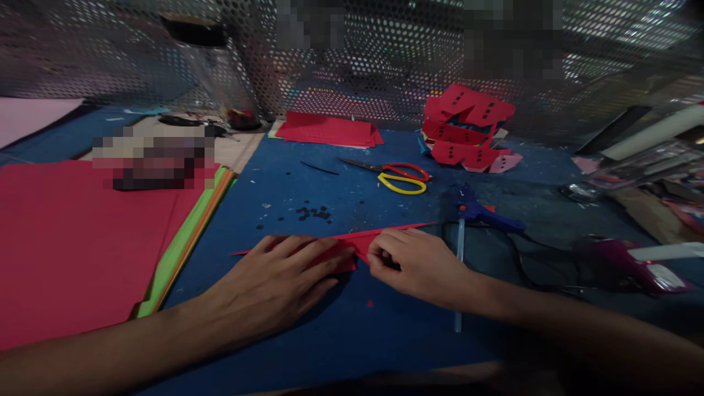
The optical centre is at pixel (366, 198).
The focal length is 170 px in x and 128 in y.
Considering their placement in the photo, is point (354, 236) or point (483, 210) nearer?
point (354, 236)

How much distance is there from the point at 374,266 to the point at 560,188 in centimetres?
53.3

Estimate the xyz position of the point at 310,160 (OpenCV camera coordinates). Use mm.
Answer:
(-114, -104, 353)

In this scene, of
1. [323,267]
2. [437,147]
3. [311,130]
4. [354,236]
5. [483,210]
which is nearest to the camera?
[323,267]

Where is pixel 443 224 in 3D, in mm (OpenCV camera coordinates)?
(131, 58, 290)

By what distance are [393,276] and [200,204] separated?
0.299 meters

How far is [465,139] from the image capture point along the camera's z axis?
38.3 cm

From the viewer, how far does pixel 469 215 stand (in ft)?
0.945

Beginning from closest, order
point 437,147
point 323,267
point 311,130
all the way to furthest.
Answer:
point 323,267, point 437,147, point 311,130

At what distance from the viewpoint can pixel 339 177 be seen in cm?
33.4

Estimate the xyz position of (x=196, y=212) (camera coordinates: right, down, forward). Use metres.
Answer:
(-0.239, 0.025, 0.243)

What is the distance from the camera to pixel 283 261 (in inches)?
6.81

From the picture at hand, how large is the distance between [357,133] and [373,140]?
0.154ft

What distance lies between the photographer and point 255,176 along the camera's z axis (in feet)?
0.995

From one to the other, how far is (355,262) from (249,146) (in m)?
0.371

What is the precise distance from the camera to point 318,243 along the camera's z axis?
193 millimetres

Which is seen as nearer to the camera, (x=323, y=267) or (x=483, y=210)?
(x=323, y=267)

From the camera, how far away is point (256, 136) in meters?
0.388

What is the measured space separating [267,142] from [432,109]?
0.373 meters

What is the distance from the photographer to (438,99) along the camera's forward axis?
360 millimetres

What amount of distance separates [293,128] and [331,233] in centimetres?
35.6

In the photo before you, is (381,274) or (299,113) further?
(299,113)

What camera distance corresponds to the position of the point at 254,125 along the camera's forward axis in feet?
1.305
